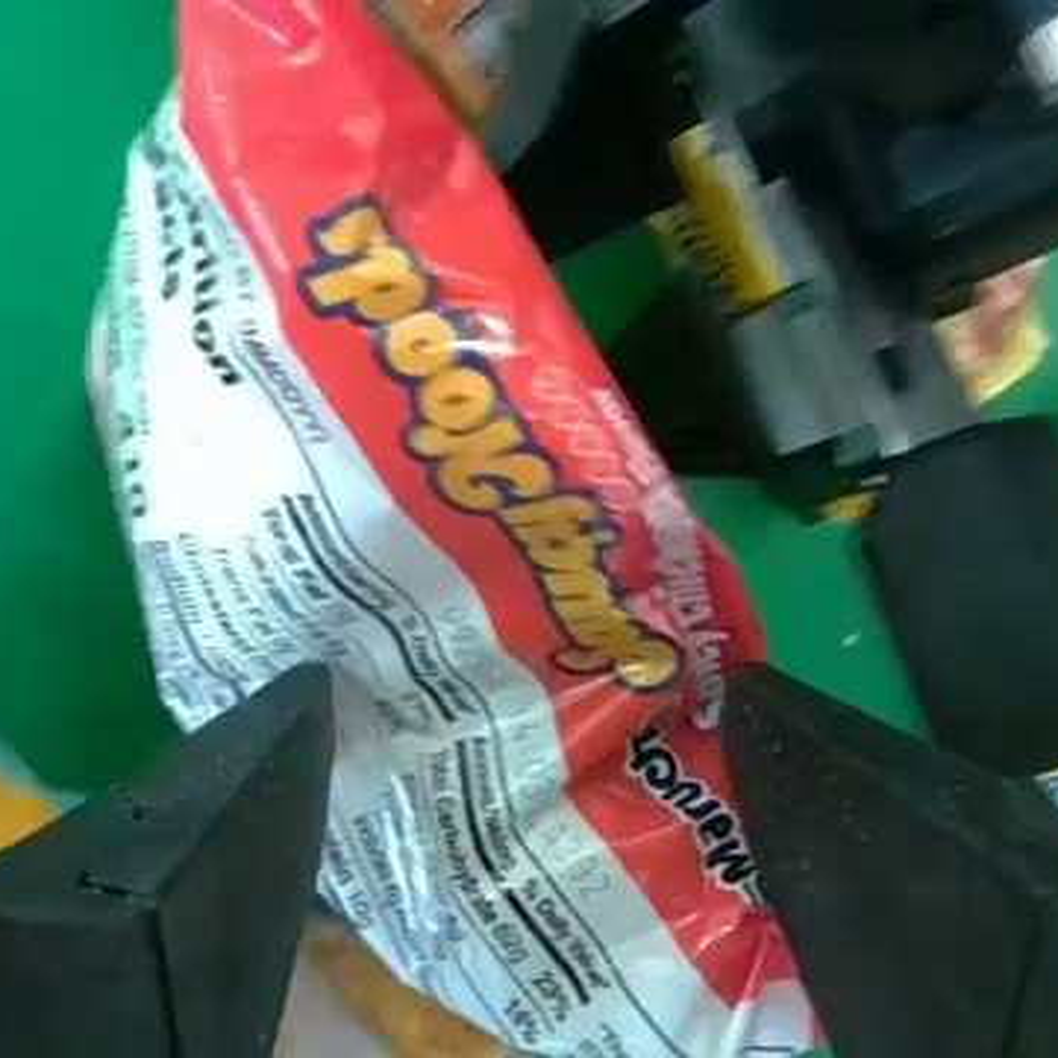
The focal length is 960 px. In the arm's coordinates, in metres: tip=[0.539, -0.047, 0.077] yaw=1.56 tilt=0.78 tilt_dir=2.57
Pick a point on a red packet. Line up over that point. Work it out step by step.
Red packet: pixel (468, 618)
Where the gripper would land: (510, 708)
Gap right in the picture ≈ -0.006 m
Gap up in the picture ≈ 0.010 m
Picture right, in the arm's axes = (cos(yaw), sin(yaw)) = (cos(1.56), sin(1.56)) = (0.011, 1.000)
Picture up, in the arm's axes = (-sin(yaw), cos(yaw)) = (-1.000, 0.011)
Move = gap right · picture right + gap up · picture up = -0.006 · (0.011, 1.000) + 0.010 · (-1.000, 0.011) = (-0.010, -0.006) m
New position = tip + move = (0.539, -0.047) + (-0.010, -0.006) = (0.529, -0.053) m
Length of the move = √((-0.010)² + (-0.006)²) = 0.012 m
Lined up already (within 0.02 m)? 0.012 < 0.02, so yes
